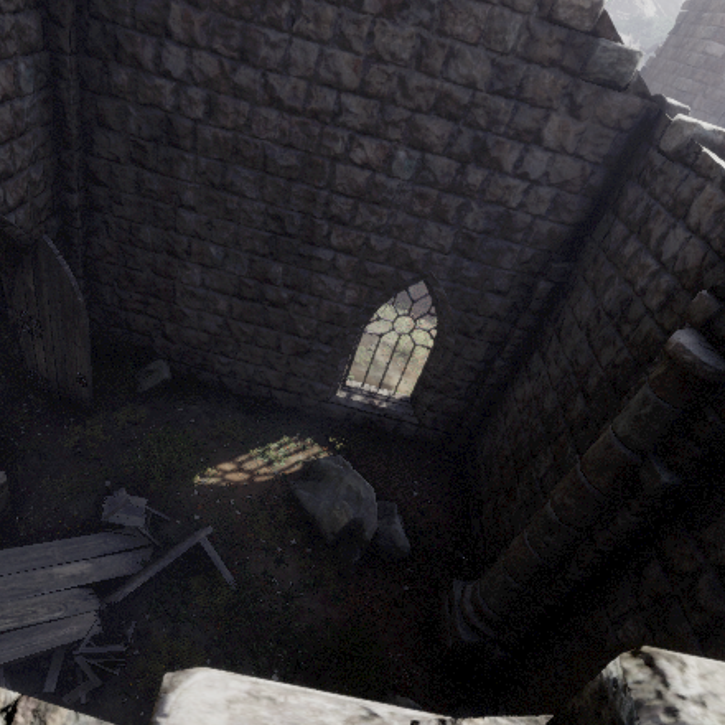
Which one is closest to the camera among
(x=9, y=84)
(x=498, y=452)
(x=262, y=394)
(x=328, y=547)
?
(x=9, y=84)

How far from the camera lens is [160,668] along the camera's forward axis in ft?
20.9

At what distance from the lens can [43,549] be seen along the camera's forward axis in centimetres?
670

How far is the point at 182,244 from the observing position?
9648 mm

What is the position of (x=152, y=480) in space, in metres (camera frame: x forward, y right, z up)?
(8.54, -3.62, -2.04)

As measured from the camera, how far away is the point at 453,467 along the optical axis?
39.0ft

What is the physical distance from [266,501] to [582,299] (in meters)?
6.26

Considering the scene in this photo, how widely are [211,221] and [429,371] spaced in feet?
17.0

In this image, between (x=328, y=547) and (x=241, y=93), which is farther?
(x=328, y=547)

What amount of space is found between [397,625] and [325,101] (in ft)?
27.1

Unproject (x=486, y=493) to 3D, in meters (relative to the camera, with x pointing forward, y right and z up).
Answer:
(10.08, 2.30, -2.52)

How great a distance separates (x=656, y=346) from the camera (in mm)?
6796

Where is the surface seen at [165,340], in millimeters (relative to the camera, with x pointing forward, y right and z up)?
(10772, -4167, 437)

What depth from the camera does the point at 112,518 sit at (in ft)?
24.6

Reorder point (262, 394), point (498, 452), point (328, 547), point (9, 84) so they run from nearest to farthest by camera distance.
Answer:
point (9, 84)
point (328, 547)
point (498, 452)
point (262, 394)

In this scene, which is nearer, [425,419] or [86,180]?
[86,180]

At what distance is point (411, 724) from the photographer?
55.5 inches

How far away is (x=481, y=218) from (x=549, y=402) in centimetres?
324

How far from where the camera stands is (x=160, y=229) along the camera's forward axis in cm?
950

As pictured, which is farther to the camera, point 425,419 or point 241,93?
point 425,419

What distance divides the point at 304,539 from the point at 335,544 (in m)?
0.56

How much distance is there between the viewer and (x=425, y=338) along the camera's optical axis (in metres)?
15.2

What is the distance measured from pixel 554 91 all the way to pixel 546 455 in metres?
5.31
